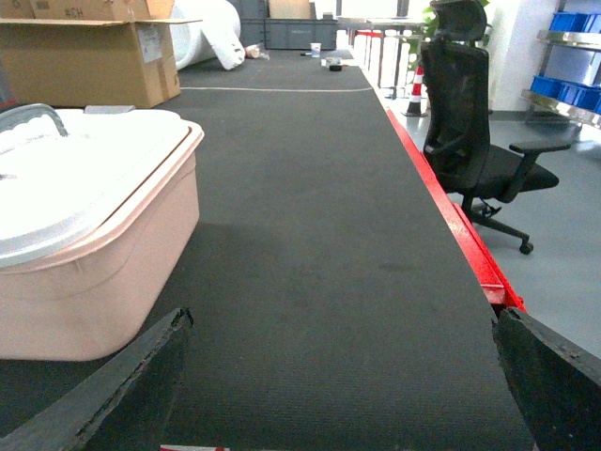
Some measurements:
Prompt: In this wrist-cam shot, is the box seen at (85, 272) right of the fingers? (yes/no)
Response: No

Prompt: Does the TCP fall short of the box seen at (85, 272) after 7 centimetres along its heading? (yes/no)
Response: Yes

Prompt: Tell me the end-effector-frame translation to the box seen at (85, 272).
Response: 17.9 centimetres to the left, then 9.7 centimetres down, then 15.2 centimetres forward

